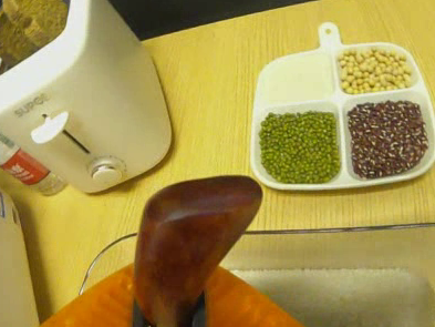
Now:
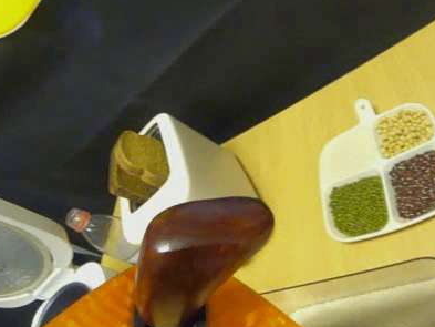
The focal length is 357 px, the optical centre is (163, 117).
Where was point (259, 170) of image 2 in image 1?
[176, 76]
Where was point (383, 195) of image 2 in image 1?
[336, 139]
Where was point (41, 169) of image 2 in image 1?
out of view
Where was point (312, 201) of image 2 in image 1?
[238, 126]
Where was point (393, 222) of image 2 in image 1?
[345, 176]
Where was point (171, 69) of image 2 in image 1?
out of view
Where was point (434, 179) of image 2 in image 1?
[407, 135]
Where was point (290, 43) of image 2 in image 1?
out of view
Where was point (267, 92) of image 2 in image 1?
[209, 4]
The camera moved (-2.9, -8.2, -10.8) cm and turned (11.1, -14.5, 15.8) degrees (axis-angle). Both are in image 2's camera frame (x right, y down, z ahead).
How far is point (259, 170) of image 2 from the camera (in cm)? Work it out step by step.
Same point in image 1: (176, 76)
Lens distortion: too large to triangulate
Depth by eye: about 56.4 cm
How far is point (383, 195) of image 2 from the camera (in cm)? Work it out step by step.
Same point in image 1: (336, 139)
Lens distortion: too large to triangulate
Depth by eye: about 34.2 cm
